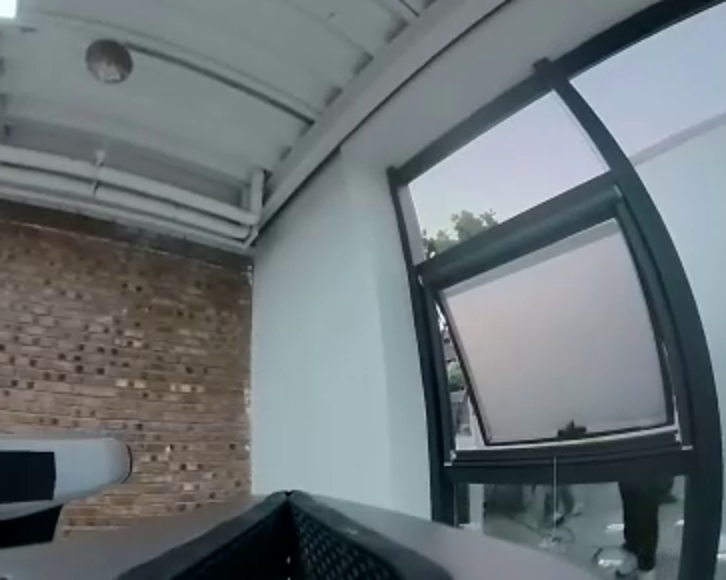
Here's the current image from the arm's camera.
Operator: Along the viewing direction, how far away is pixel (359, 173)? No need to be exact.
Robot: approximately 153 centimeters
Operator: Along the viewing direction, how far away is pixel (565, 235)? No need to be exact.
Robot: approximately 108 centimeters
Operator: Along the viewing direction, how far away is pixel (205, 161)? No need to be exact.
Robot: approximately 174 centimeters
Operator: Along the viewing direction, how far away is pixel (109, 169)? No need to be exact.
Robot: approximately 123 centimeters
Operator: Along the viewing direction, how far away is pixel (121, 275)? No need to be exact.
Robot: approximately 146 centimeters
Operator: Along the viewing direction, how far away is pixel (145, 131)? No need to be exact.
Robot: approximately 142 centimeters
